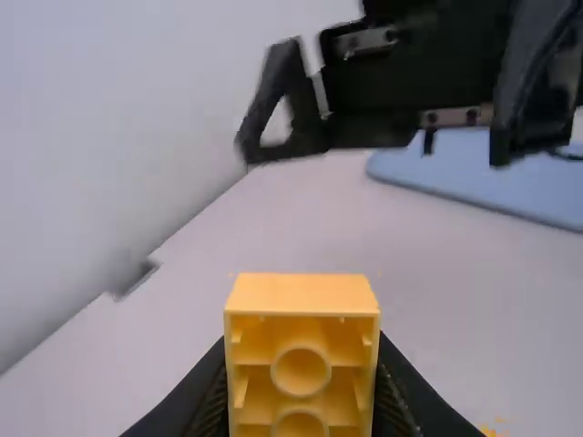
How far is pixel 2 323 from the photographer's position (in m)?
0.359

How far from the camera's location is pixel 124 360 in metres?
0.365

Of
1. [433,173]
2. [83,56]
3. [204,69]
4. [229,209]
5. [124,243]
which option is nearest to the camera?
[83,56]

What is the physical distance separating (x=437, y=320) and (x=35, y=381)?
420mm

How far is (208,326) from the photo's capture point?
394 millimetres

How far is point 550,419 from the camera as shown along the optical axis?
0.310m

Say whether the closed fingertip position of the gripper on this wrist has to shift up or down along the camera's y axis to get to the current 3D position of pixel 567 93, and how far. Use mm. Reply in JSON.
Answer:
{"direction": "up", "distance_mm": 84}

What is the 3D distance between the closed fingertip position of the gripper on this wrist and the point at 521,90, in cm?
10.1

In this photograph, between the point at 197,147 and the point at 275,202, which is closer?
the point at 197,147

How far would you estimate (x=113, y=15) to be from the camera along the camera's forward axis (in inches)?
14.67

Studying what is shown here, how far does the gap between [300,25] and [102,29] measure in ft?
1.361

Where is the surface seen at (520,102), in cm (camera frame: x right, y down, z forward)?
(6.7, -3.6, 10.6)

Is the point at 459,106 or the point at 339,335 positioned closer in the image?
the point at 339,335

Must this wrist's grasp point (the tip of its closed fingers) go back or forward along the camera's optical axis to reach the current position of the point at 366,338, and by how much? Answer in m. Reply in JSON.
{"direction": "back", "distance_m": 0.022}

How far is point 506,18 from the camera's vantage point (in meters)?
0.143

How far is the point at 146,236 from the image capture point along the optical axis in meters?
0.493

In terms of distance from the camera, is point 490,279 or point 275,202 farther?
point 275,202

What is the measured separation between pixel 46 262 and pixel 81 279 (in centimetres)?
5.0

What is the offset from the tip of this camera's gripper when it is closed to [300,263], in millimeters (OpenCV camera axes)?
(1, 20, 373)

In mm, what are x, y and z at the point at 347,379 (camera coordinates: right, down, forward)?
(11, 35, 79)

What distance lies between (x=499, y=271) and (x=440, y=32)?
1.234 ft

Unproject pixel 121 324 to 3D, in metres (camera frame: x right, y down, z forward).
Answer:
(-0.201, 0.116, 0.400)

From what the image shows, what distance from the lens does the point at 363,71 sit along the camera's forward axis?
18.7 centimetres

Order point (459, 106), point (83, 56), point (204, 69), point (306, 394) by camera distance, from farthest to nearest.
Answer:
point (204, 69), point (83, 56), point (459, 106), point (306, 394)

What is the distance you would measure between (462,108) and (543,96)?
0.038 meters

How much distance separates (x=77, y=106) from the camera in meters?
0.366
